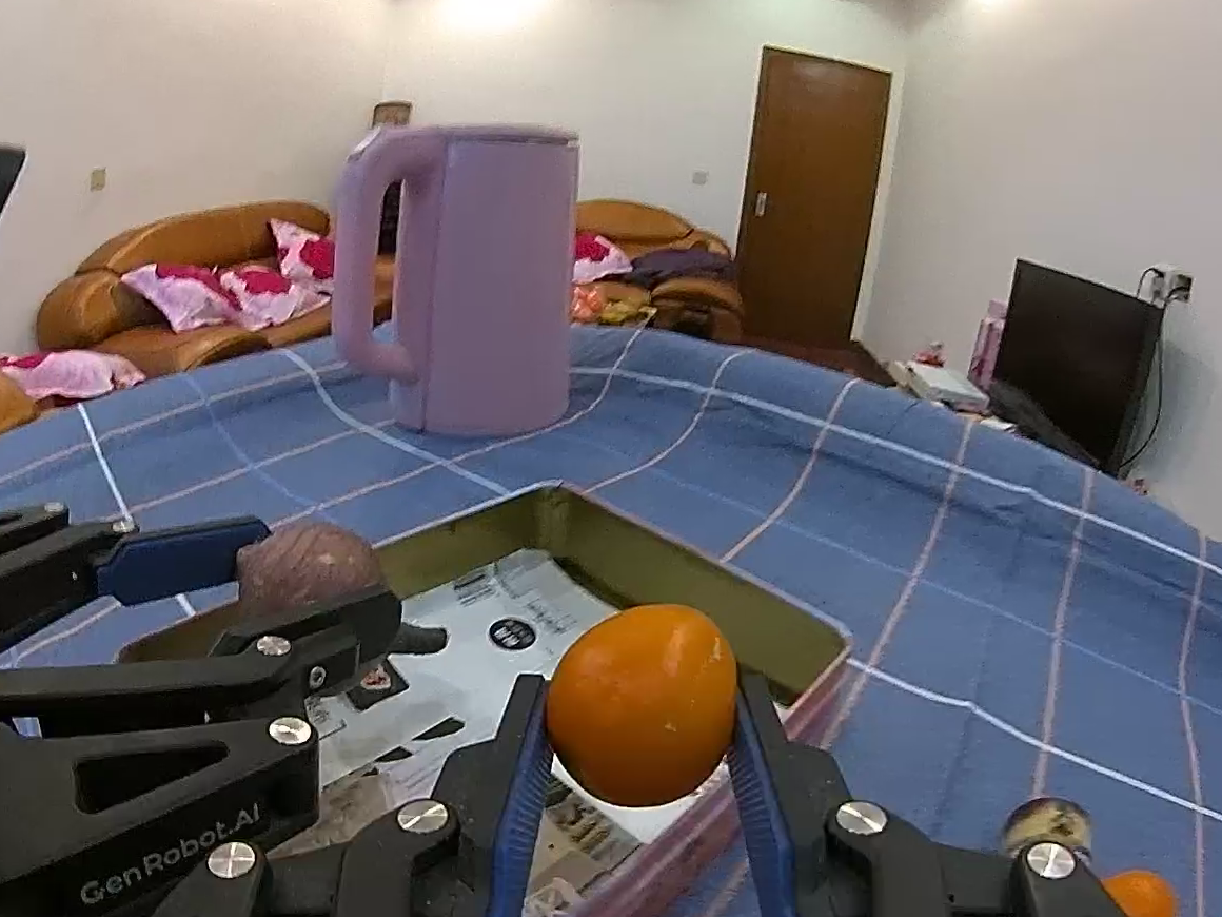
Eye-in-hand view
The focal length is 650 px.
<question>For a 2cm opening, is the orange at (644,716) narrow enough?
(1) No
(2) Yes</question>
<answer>1</answer>
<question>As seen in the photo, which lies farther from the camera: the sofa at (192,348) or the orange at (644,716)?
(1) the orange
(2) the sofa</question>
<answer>2</answer>
